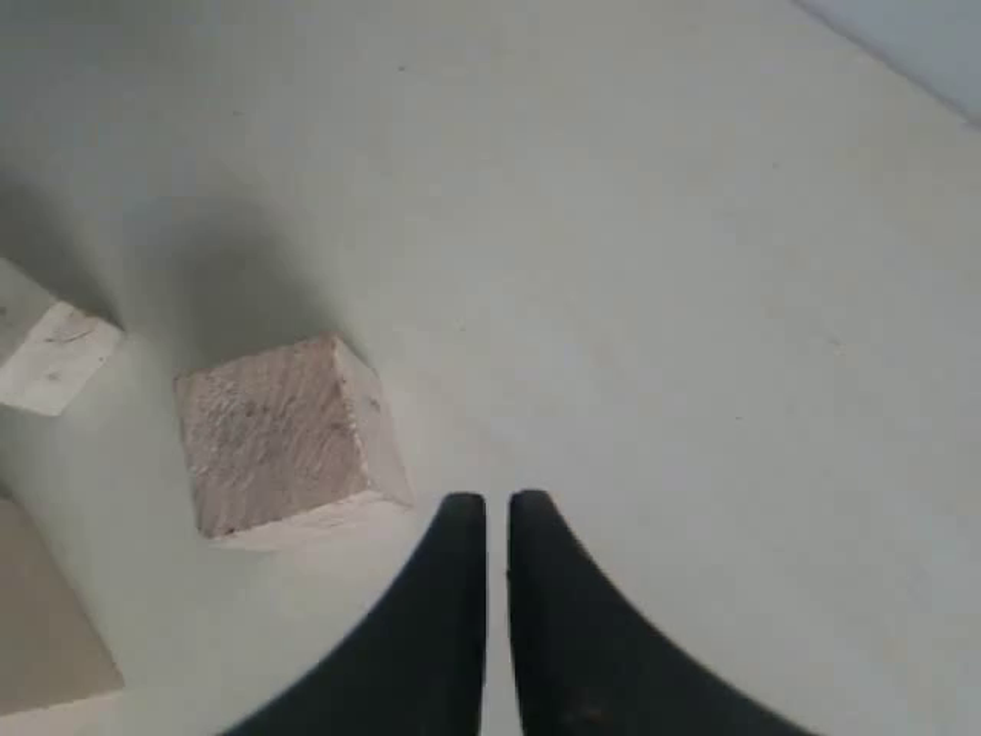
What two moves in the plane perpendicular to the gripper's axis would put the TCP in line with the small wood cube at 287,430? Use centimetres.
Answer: left 5.8, down 2.6
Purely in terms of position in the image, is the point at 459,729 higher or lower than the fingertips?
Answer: lower
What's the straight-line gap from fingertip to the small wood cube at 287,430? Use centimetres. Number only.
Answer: 11.3
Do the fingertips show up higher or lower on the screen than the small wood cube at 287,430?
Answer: lower
